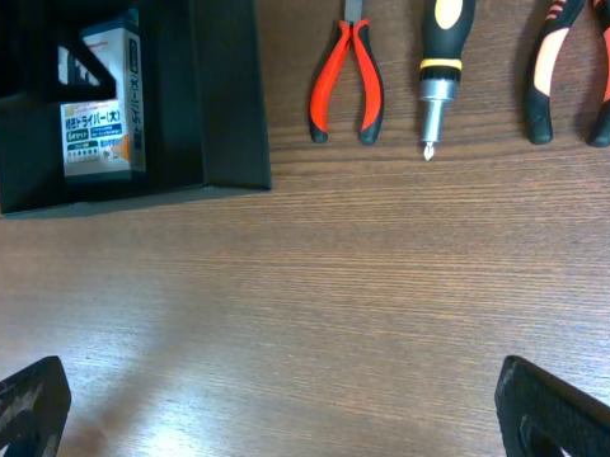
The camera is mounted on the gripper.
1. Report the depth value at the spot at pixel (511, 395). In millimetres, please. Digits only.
84
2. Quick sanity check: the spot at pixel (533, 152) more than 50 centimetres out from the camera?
no
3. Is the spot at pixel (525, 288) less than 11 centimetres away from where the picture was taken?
no
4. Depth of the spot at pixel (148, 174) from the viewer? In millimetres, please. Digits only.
353
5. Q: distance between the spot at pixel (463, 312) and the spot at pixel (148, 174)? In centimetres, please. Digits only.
27
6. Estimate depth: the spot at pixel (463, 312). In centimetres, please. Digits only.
27
